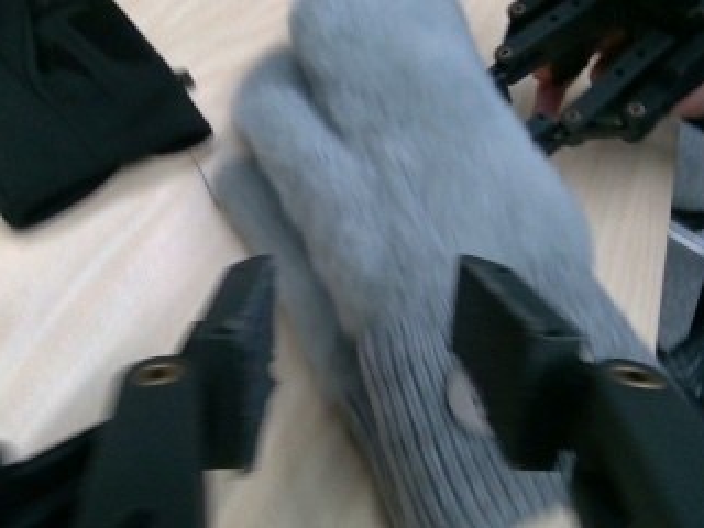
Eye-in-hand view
the surface at [179, 152] camera depth:
21 centimetres
the surface at [144, 445] camera depth:
5 centimetres
the surface at [498, 245] camera depth:
14 centimetres
